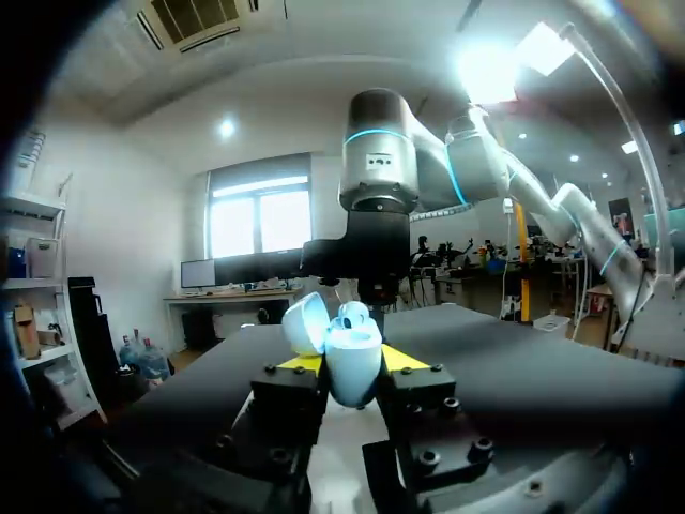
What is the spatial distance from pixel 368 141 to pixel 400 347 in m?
0.343

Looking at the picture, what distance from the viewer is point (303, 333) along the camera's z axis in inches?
4.07

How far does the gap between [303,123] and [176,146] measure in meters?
1.612

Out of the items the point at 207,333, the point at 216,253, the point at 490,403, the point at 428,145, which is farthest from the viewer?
the point at 216,253

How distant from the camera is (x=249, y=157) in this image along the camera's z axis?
8.572 ft

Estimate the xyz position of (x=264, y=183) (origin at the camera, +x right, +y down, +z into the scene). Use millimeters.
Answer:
(-1213, -1081, 2824)

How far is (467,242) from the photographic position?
284.2 cm

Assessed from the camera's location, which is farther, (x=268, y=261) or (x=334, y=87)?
(x=268, y=261)

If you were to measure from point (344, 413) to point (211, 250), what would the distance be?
10.780ft

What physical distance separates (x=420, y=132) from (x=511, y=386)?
1.112 feet

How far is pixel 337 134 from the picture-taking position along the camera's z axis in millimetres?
2509

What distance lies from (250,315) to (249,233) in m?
1.095

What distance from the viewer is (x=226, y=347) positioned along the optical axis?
1.446ft

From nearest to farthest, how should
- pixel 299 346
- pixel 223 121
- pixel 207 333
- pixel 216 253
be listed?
pixel 299 346
pixel 223 121
pixel 207 333
pixel 216 253

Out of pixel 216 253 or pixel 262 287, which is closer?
pixel 262 287

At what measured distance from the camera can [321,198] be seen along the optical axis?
2.835m

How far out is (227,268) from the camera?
236.9 cm

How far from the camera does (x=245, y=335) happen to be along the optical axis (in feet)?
1.775

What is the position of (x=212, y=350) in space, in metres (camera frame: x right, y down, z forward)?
(-0.317, 0.201, 0.410)

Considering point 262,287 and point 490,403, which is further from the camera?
point 262,287

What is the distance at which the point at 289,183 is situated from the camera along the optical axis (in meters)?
2.845

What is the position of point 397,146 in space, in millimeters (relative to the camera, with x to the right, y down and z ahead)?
(50, -128, 223)

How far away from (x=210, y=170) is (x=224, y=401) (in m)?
3.412
